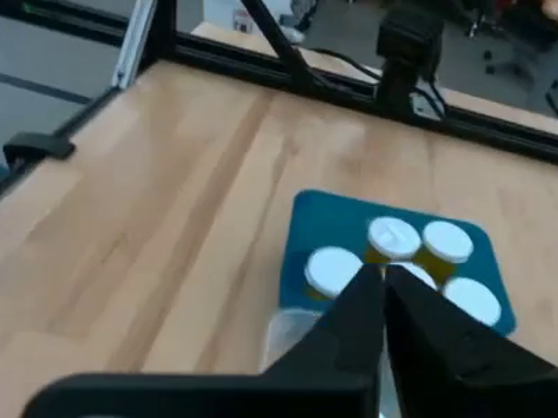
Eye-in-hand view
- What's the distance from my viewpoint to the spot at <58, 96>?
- I'd say 210 centimetres.
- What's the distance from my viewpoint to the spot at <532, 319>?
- I'd say 41 centimetres.
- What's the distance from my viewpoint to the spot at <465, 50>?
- I'd say 347 centimetres.
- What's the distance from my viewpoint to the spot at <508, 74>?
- I'd say 323 centimetres.
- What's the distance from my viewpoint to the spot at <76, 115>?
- I'd say 55 centimetres.
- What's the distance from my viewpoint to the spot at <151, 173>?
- I'd say 49 centimetres.
